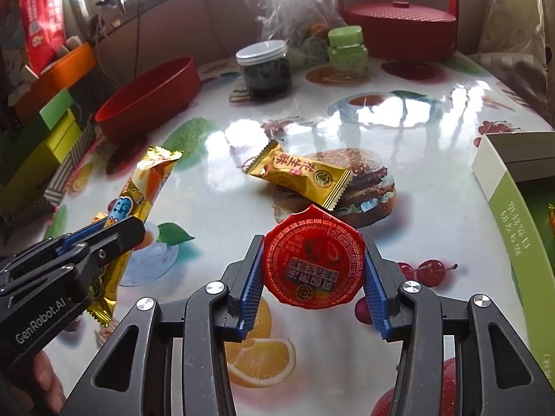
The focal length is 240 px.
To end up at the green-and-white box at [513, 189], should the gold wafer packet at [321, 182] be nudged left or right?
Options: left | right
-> right
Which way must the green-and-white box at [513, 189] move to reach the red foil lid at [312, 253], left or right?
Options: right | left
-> left
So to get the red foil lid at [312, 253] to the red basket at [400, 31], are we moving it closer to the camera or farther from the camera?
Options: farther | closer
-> farther
